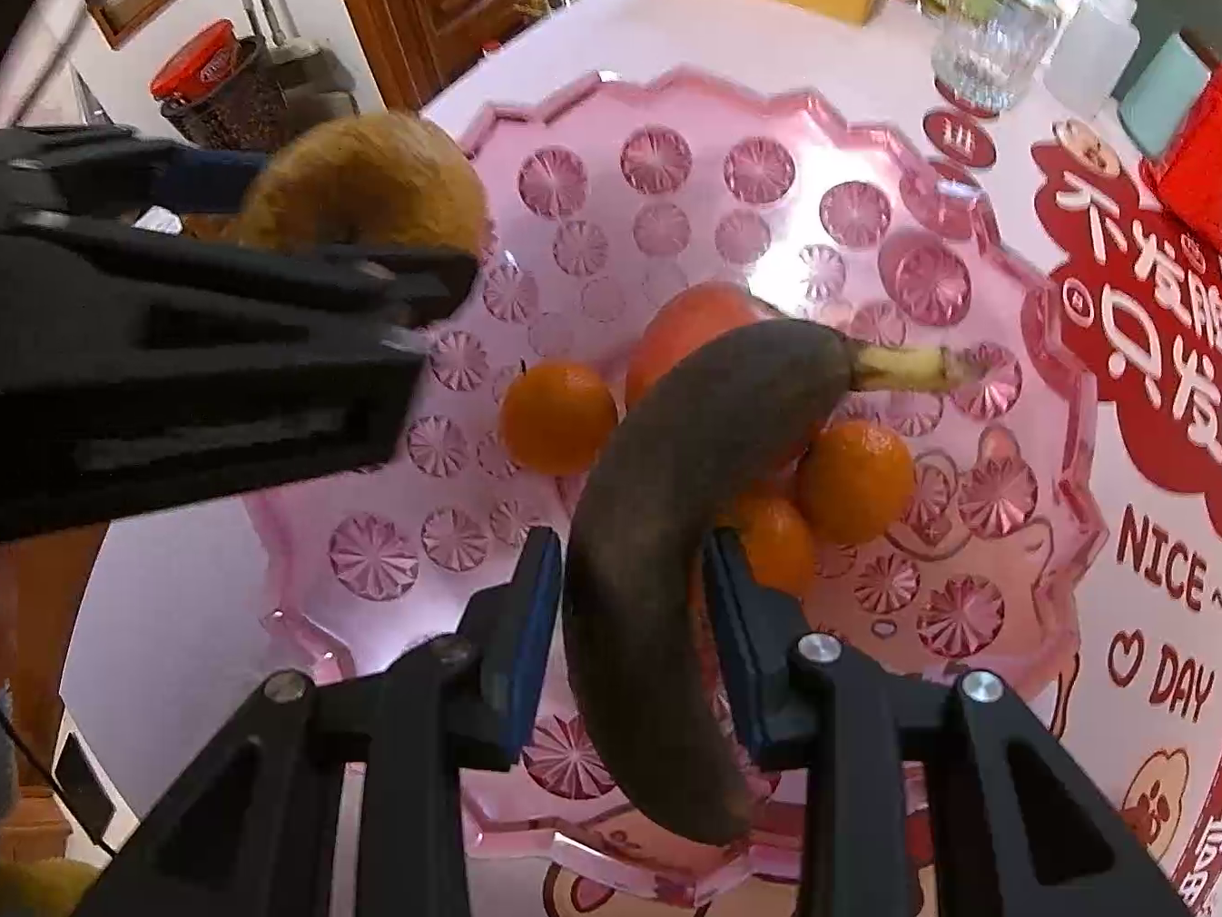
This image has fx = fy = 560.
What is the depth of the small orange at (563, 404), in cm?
18.7
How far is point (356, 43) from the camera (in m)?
0.866
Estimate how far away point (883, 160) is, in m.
0.192
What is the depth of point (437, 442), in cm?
18.8
